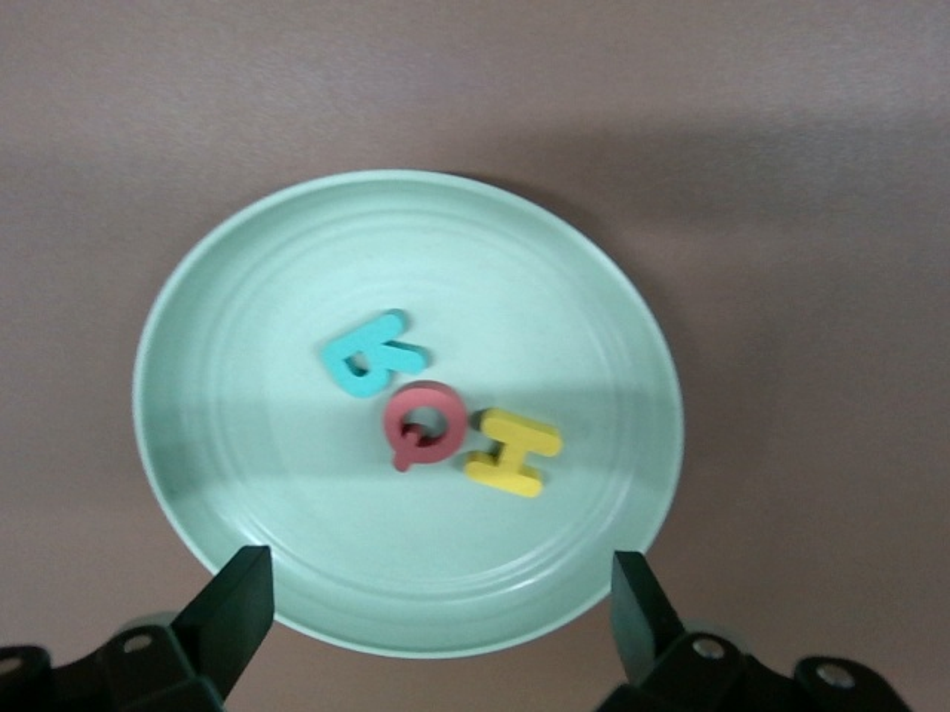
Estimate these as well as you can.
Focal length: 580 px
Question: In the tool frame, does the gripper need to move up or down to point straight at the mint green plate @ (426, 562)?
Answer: down

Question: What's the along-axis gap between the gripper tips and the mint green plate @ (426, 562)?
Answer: 8.6 cm

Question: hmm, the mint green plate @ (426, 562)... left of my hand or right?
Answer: left

